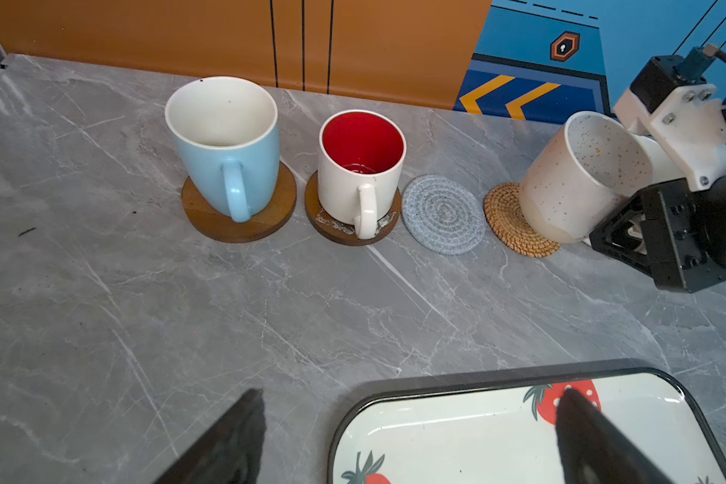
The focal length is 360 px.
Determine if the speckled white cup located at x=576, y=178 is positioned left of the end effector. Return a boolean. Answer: False
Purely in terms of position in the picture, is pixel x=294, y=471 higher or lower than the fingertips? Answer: Lower
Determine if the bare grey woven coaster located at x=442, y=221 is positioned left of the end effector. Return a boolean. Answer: False
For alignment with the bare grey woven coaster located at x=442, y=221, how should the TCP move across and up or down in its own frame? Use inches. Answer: 1.6 right, 4.4 down
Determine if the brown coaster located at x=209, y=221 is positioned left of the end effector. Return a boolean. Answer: True
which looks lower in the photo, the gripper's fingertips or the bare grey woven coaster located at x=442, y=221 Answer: The gripper's fingertips
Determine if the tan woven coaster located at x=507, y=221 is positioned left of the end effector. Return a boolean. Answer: False
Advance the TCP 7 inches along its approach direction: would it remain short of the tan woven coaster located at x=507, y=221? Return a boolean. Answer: True
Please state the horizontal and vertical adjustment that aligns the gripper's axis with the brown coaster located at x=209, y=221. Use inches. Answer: 7.6 left, 3.1 down
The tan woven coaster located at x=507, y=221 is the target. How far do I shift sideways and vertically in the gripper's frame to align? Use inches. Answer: 4.8 right, 4.9 down
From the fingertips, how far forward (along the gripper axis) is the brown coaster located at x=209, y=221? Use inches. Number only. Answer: 9.6
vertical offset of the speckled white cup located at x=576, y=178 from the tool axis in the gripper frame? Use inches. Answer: 0.9 down
